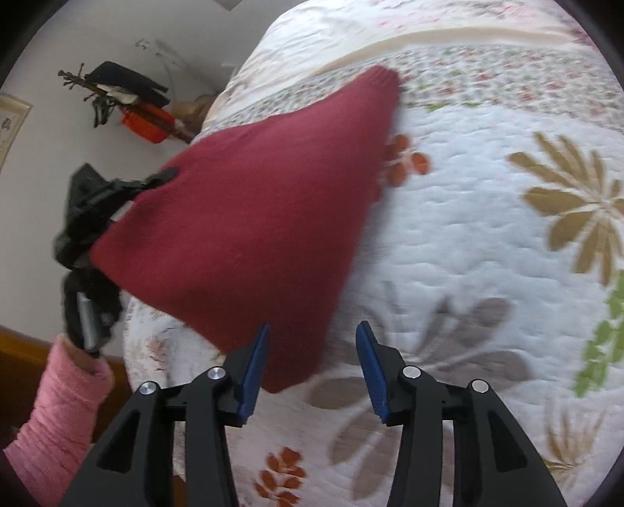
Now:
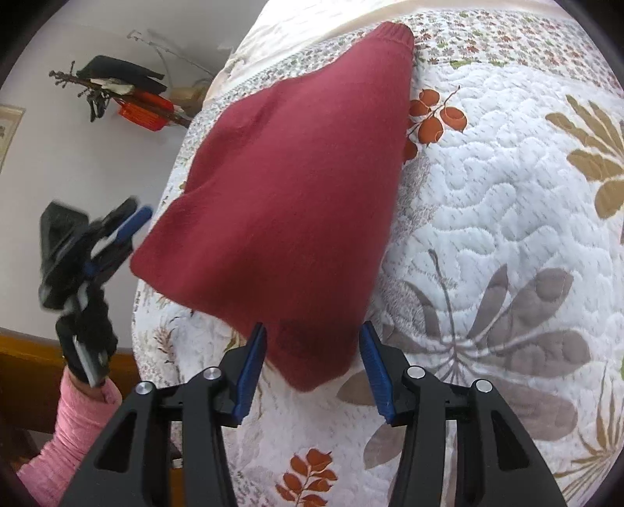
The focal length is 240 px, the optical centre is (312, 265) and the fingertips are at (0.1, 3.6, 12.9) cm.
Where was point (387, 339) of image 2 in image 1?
[346, 353]
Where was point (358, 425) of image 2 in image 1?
[323, 427]
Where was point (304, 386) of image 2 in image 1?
[275, 389]
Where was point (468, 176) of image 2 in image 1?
[424, 218]
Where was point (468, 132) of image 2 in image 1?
[430, 176]
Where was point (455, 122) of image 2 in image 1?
[420, 166]
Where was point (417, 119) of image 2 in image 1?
[387, 164]
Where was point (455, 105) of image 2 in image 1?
[423, 150]
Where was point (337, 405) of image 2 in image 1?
[305, 408]
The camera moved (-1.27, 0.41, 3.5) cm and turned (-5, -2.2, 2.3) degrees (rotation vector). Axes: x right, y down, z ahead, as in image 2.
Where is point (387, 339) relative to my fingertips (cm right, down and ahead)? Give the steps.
Match in image 1: (346, 353)
Lens distortion: too large to triangulate
Estimated depth: about 14.4 cm
Right of the camera: about 4.9 cm
Down from the camera: about 4.7 cm
From the fingertips = (right, down, depth) - fingertips = (4.9, 4.7, 14.4) - (0.1, 3.6, 12.9) = (4.8, 1.1, 1.5) cm
Between the fingers? maybe
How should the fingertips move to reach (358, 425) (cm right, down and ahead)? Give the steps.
Match in image 1: (323, 427)
Lens distortion: noticeable, but triangulation still works here
Corrected for the turn = (323, 427) rotated by (5, 2.2, -2.3) degrees = (337, 398)
Shift in y = 398 - 425 = -27 px
Pixels from centre = 398 - 265 = 133 px
Depth = (focal length * move down - pixels from centre * move ahead) / shift = (240 * 0.41 - 133 * 3.5) / (-27) = (98.4 - 465.5) / (-27) = -367.1 / (-27) = 13.6 cm
Right of the camera: about 3.1 cm
Down from the camera: about 11.0 cm
From the fingertips = (right, down, depth) - fingertips = (3.1, 11.0, 13.6) - (0.1, 3.6, 12.9) = (3.0, 7.4, 0.7) cm
Between the fingers? no
